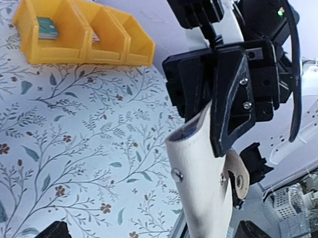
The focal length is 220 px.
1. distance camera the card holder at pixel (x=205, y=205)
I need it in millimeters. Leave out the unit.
100
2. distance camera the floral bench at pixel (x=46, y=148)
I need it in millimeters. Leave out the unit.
283
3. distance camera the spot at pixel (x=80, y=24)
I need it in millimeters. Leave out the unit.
387
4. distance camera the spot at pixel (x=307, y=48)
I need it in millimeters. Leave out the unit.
543
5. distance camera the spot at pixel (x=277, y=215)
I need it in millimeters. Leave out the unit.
744
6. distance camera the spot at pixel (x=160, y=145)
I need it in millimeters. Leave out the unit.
477
